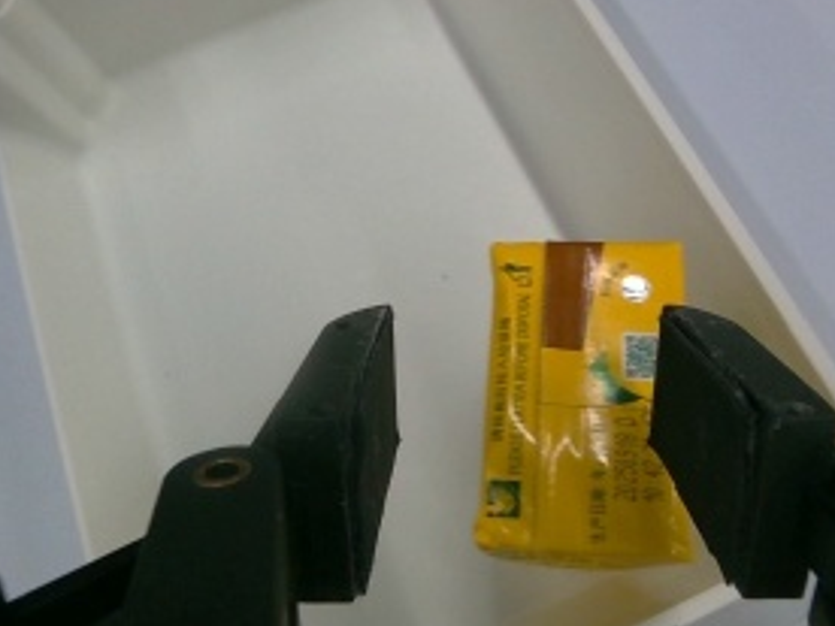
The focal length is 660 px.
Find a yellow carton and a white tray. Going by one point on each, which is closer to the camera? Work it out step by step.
Yellow carton: pixel (582, 506), depth ≈ 12.3 cm
White tray: pixel (279, 140), depth ≈ 27.6 cm
Depths: 12.3 < 27.6
Closer: yellow carton
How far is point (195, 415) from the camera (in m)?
0.239
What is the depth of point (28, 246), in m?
0.238
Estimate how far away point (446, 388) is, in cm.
23.6
